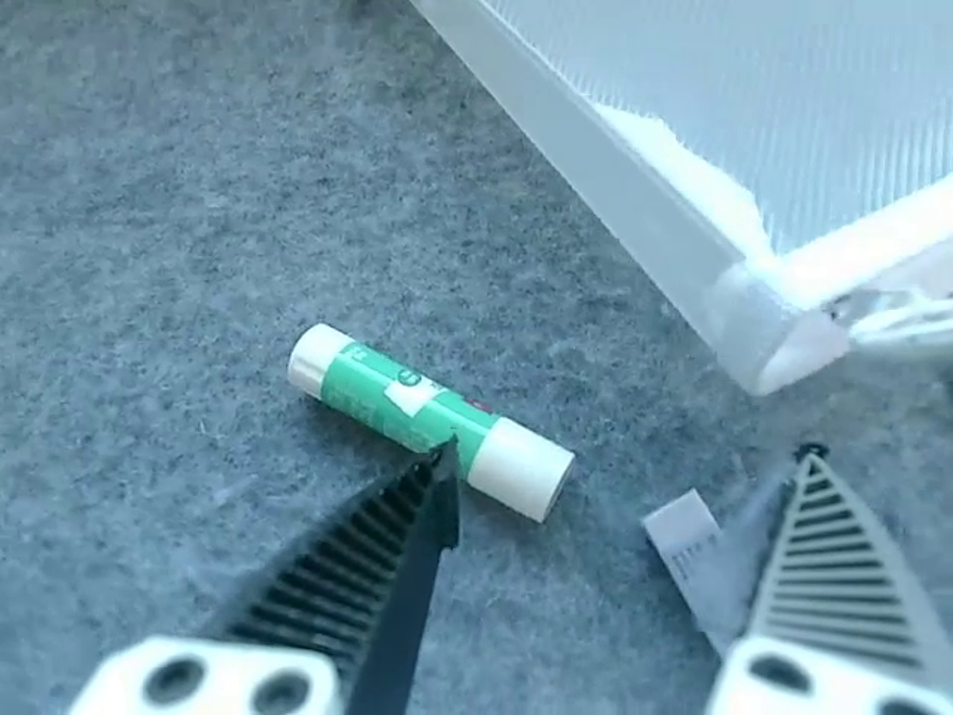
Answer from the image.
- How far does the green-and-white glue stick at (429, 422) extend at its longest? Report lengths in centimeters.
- Probably 8.5 cm.
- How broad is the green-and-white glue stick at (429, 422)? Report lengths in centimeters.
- roughly 2.0 cm
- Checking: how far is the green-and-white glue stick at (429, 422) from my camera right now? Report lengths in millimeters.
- 182 mm, roughly.
